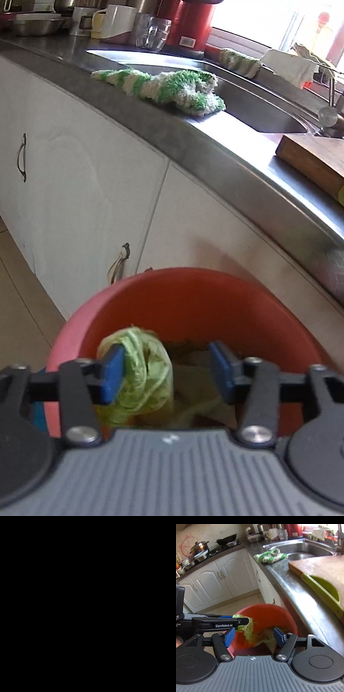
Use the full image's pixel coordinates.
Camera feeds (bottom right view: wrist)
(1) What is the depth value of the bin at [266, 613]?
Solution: 31.9 centimeters, roughly.
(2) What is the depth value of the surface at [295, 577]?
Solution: 22.1 centimeters, roughly.
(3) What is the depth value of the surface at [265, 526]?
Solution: 70.3 centimeters, roughly.
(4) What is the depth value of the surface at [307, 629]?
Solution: 13.3 centimeters, roughly.
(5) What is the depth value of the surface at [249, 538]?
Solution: 73.0 centimeters, roughly.
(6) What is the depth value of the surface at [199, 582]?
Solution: 101.3 centimeters, roughly.
